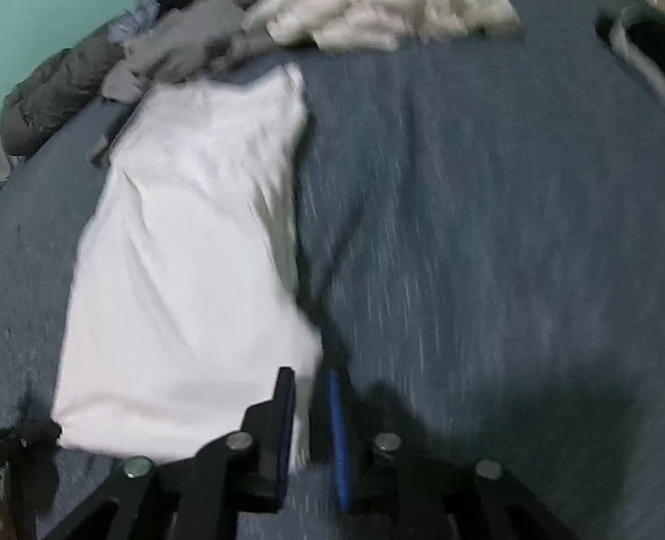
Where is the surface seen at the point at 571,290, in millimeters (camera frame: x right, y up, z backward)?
(123, -8, -138)

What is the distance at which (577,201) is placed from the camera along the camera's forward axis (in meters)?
0.161

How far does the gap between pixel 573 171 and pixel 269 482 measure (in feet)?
0.775

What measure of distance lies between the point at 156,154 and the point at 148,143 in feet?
0.096

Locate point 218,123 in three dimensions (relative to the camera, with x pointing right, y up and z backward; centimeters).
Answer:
(-10.6, 14.3, -28.4)

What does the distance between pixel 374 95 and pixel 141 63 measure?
412 mm

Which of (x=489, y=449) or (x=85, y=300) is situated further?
(x=85, y=300)

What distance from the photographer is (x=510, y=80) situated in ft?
0.757

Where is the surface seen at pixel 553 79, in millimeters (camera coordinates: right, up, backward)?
(206, 181, -219)

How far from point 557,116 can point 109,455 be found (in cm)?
41.5

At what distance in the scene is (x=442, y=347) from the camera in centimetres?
14.8

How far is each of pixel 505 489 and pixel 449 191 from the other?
17.2 centimetres

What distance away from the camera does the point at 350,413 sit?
0.092 metres

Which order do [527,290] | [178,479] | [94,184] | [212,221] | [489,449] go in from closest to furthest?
[178,479] < [489,449] < [527,290] < [212,221] < [94,184]

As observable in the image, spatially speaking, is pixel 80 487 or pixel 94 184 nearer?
pixel 80 487

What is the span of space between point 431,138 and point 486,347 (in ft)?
0.497

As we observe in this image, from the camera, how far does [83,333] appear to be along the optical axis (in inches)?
8.28

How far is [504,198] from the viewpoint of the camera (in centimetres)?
17.8

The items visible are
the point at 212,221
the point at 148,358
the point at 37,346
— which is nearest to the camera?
the point at 148,358

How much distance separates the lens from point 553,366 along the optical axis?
12.4 cm

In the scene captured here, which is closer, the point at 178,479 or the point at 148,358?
the point at 178,479

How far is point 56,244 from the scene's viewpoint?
1.064 feet

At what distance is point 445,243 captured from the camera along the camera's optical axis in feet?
0.577
